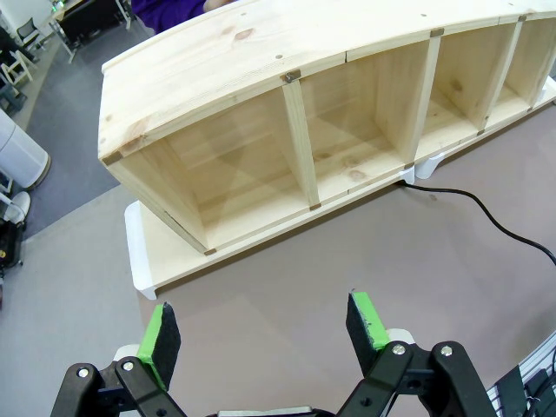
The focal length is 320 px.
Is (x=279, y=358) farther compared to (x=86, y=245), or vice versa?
(x=86, y=245)

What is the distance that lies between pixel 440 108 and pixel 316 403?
1.952 feet

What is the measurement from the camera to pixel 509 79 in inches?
21.45

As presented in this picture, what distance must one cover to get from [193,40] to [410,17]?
0.896ft

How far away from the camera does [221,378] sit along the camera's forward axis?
47.8cm

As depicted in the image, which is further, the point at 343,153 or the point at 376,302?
the point at 343,153

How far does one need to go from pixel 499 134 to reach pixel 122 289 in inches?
53.15

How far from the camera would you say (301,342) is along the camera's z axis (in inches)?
19.03

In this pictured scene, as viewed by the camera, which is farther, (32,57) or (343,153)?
(32,57)

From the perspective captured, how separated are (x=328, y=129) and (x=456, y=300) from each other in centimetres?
38.9

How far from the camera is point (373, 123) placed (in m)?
0.572

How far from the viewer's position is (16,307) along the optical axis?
119.7 cm

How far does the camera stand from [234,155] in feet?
1.956

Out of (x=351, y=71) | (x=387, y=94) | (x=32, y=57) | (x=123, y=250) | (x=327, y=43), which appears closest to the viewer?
(x=327, y=43)

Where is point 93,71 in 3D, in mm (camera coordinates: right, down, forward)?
(-1561, -1198, 2156)

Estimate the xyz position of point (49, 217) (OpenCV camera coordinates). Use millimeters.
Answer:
(-1262, 25, 1424)

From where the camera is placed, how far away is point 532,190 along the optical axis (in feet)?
1.661

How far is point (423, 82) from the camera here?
36.1 cm

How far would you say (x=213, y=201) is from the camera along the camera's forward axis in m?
0.560

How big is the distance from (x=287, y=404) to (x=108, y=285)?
3.306 ft

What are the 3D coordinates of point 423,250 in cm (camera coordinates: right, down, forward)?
(25.6, 6.6, 51.0)

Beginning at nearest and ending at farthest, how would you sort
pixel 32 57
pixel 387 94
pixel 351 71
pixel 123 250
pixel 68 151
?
pixel 387 94 → pixel 351 71 → pixel 123 250 → pixel 68 151 → pixel 32 57

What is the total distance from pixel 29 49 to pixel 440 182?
16.614 ft
